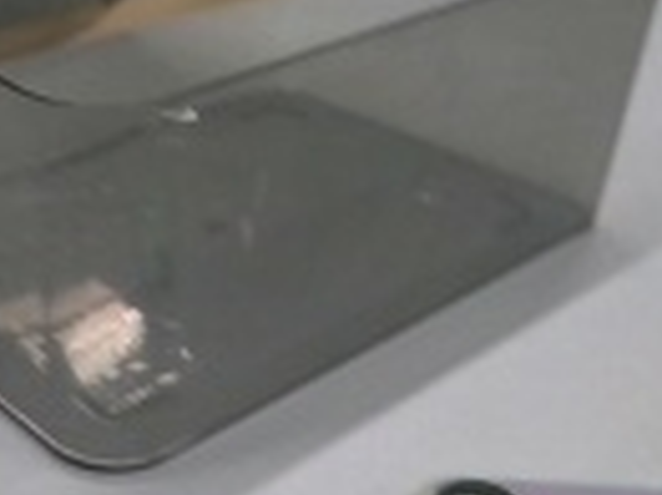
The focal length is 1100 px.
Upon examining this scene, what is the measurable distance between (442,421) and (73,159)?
129mm

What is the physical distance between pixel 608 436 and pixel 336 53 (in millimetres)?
124

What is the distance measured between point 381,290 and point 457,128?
0.05 metres

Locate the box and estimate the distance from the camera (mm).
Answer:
(229, 199), 245 mm

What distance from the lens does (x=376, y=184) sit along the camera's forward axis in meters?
0.29

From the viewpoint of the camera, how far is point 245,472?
0.885ft

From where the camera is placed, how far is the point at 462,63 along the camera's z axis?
29.4 cm

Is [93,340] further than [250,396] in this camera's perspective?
No

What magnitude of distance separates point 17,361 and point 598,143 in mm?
202

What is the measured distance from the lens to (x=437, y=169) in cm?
30.7

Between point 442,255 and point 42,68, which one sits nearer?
point 442,255

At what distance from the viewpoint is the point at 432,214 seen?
31.5cm

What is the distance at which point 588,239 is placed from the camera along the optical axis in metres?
0.39

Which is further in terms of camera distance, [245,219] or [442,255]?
[442,255]

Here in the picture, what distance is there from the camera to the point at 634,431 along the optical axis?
30.2 cm

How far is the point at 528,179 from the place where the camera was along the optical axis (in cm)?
34.9

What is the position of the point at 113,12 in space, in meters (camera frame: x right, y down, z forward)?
(-0.083, -0.090, 0.420)

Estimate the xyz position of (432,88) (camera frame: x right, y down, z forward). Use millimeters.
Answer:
(23, -39, 288)
